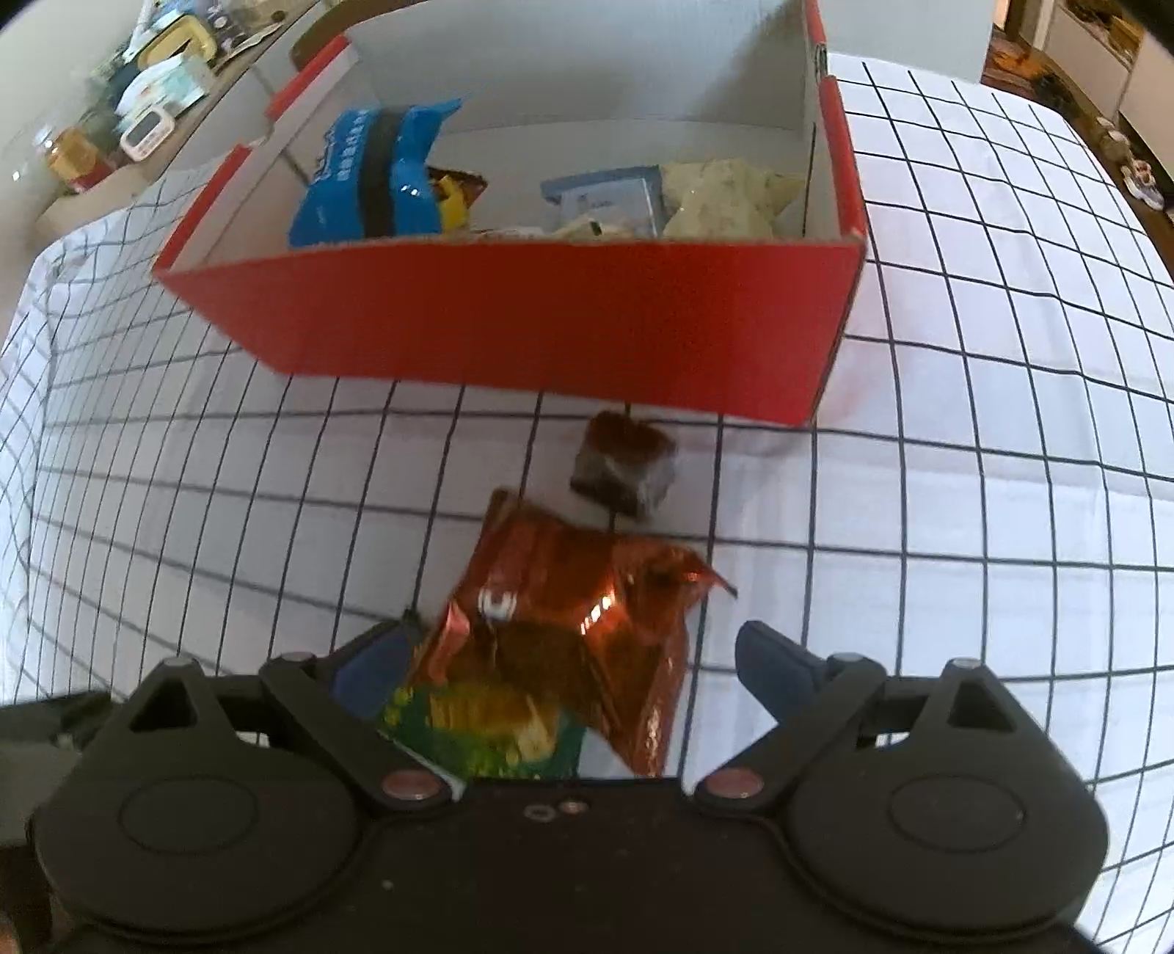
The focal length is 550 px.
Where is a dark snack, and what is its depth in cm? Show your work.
Position in the image: (624, 463)
Edges: (578, 449), (669, 487)
Apparent span = √((669 - 578)² + (487 - 449)²) = 99 px
True span ≈ 3.5 cm
Distance = focal length · true span / apparent span = 550 · 3.5 / 99 = 19.4 cm
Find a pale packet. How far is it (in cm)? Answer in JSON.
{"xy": [727, 199], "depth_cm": 19.3}
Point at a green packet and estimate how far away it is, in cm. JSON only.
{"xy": [500, 734], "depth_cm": 17.9}
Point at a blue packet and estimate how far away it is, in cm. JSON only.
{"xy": [382, 177], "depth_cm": 17.8}
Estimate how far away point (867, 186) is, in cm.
22.9
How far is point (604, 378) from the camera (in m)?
0.200
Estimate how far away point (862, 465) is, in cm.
19.1
